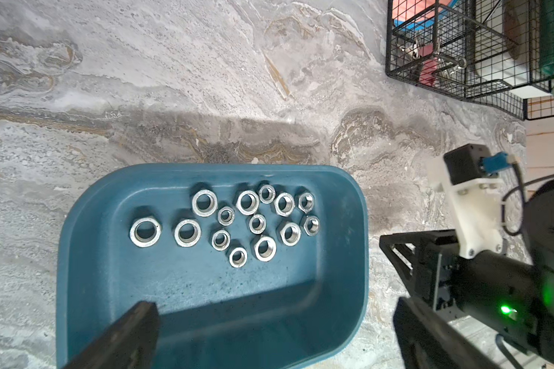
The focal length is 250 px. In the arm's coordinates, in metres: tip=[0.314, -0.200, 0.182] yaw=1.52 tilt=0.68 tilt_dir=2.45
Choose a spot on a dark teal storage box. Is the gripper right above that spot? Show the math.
Dark teal storage box: pixel (252, 322)
Where the gripper would land: (201, 230)
Gap right in the picture ≈ 0.050 m
Gap up in the picture ≈ -0.090 m
Picture right, in the arm's axes = (cos(yaw), sin(yaw)) = (cos(1.52), sin(1.52)) = (0.051, 0.999)
Picture up, in the arm's axes = (-sin(yaw), cos(yaw)) = (-0.999, 0.051)
Move = gap right × picture right + gap up × picture up = 0.050 × (0.051, 0.999) + (-0.090) × (-0.999, 0.051) = (0.092, 0.045) m
Goal = tip + move = (0.314, -0.200) + (0.092, 0.045) = (0.406, -0.155) m
Distance to move = √(0.092² + 0.045²) = 0.102 m
Lined up (within 0.02 m)? 0.102 ≥ 0.02, so no
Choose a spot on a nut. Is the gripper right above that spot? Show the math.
Nut: pixel (142, 241)
Where the gripper would land: (201, 230)
Gap right in the picture ≈ -0.051 m
Gap up in the picture ≈ -0.003 m
Picture right, in the arm's axes = (cos(yaw), sin(yaw)) = (cos(1.52), sin(1.52)) = (0.051, 0.999)
Picture up, in the arm's axes = (-sin(yaw), cos(yaw)) = (-0.999, 0.051)
Move = gap right × picture right + gap up × picture up = -0.051 × (0.051, 0.999) + (-0.003) × (-0.999, 0.051) = (0.000, -0.051) m
Goal = tip + move = (0.314, -0.200) + (0.000, -0.051) = (0.314, -0.251) m
Distance to move = √(0.000² + (-0.051)²) = 0.051 m
Lined up (within 0.02 m)? 0.051 ≥ 0.02, so no
